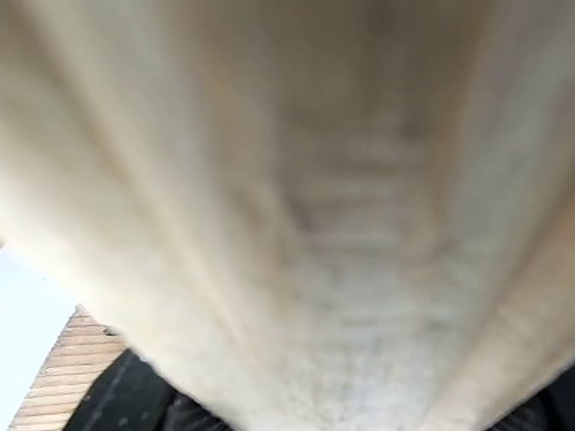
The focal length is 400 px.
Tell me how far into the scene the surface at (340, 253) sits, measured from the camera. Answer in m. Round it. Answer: 0.04m
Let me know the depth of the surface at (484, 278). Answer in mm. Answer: 44mm
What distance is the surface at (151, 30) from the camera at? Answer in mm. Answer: 38mm
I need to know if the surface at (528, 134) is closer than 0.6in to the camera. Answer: nope
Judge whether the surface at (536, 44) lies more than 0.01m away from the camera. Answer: yep
